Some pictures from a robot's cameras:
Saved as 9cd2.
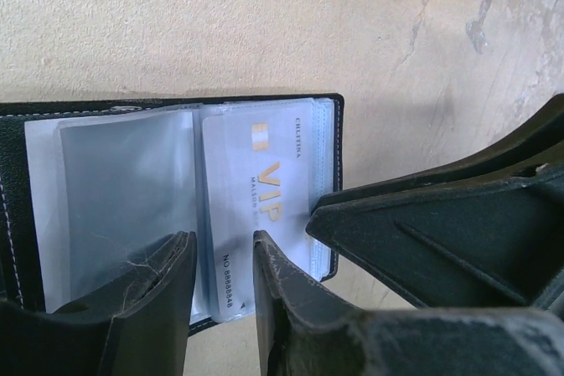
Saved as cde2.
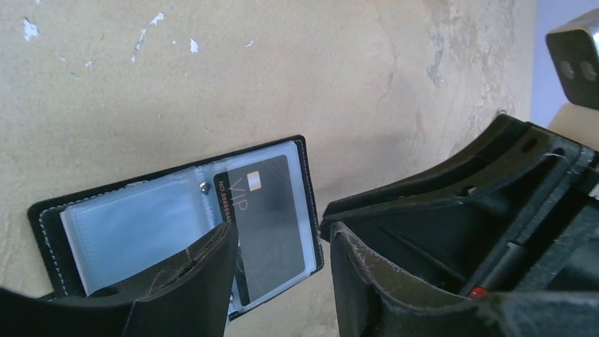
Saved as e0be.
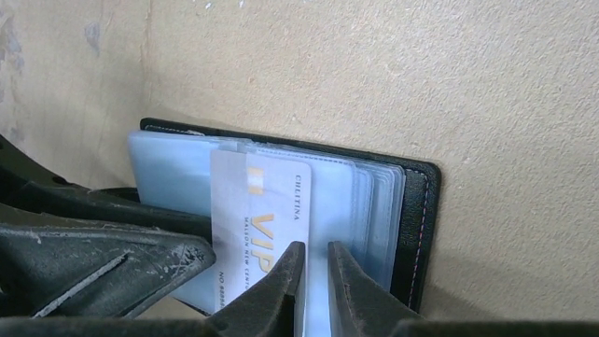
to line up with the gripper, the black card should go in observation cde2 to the right.
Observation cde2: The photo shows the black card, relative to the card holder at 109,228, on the right.
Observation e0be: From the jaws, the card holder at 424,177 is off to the right as seen in the photo.
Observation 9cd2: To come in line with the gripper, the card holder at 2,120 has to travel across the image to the right.
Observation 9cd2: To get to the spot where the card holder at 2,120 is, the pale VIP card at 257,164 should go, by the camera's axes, 8 centimeters to the left, 1 centimeter up and 5 centimeters back.
